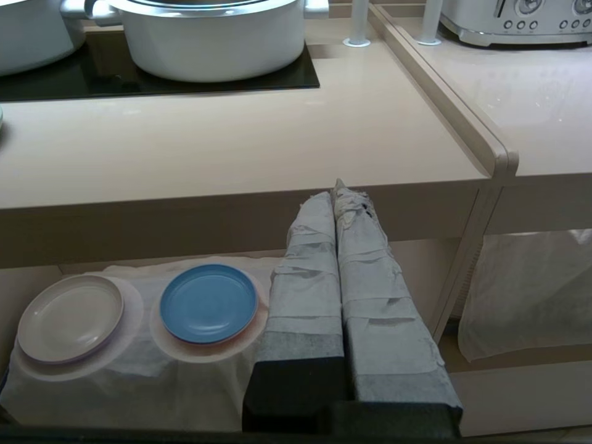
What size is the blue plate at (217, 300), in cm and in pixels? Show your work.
Actual size ≈ 18.6 cm
Edge pixels: (162, 319), (255, 288)
Size in pixels = √((255 - 162)² + (319 - 288)²) = 98 px
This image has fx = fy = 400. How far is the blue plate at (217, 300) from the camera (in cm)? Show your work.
Distance = focal length · actual size / size in pixels = 400 · 18.6 / 98 = 75.9 cm
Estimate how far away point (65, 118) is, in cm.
55.5
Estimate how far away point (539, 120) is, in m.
0.543
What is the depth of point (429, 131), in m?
0.518
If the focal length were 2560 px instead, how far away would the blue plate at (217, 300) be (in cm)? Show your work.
Distance = focal length · actual size / size in pixels = 2560 · 18.6 / 98 = 485.9 cm
